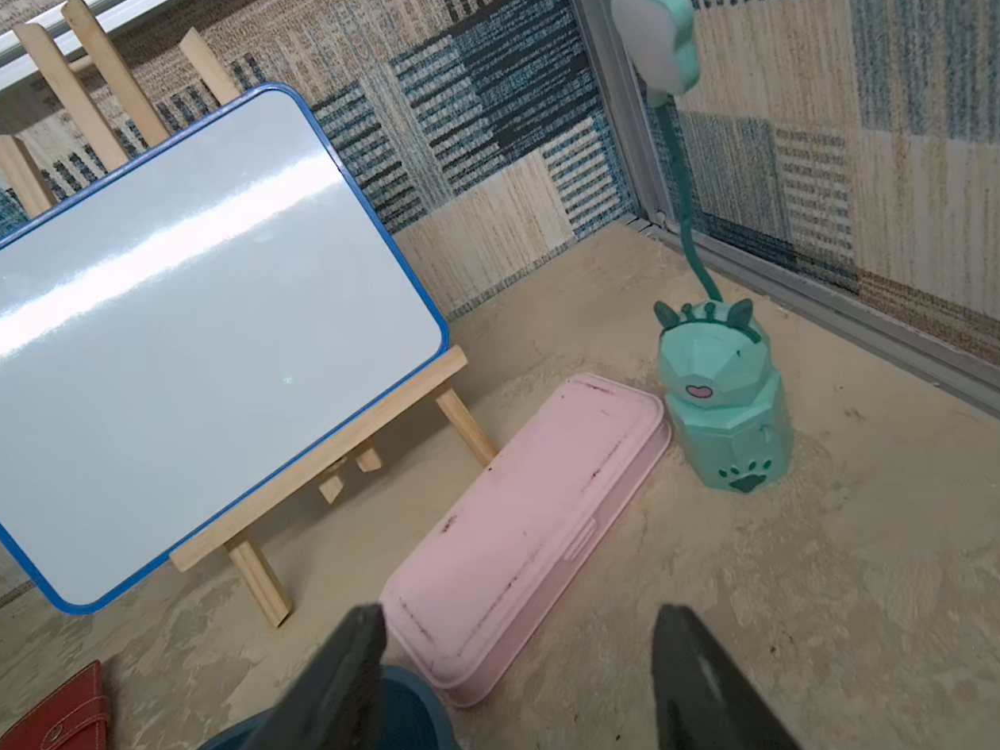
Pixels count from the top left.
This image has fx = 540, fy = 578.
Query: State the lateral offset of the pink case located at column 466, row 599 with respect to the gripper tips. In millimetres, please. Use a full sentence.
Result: The lateral move that lines the hand up with the pink case located at column 466, row 599 is 30 mm left.
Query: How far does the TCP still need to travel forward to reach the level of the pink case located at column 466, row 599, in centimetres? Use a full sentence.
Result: Along the gripper's pointing direction, the pink case located at column 466, row 599 lies ahead of the fingertips by 14.1 cm.
